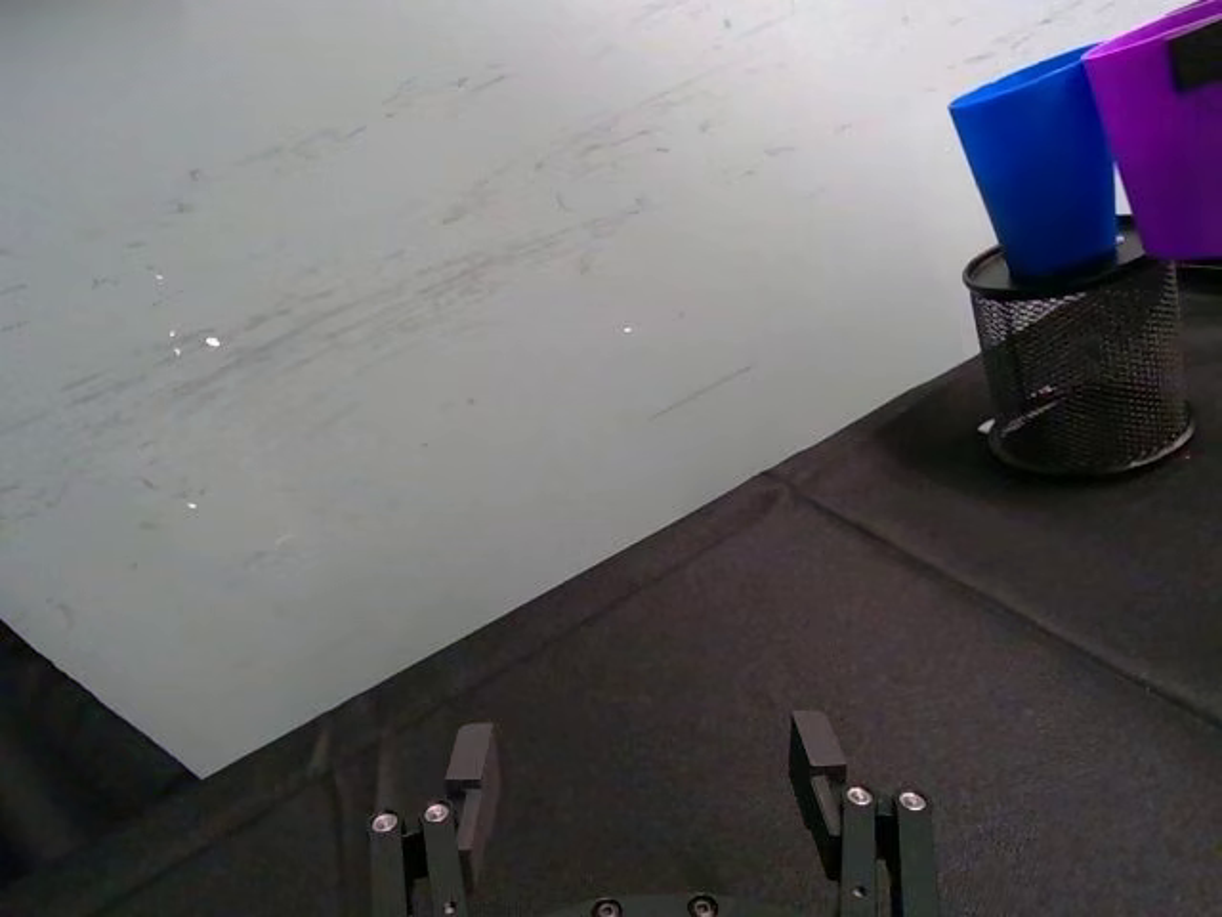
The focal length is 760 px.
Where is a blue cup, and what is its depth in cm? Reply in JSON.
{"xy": [1033, 138], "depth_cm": 29.7}
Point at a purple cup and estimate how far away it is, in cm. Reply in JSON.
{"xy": [1165, 128], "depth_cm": 25.7}
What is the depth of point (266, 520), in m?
0.649
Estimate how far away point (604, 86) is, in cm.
62.3
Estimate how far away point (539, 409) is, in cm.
69.3
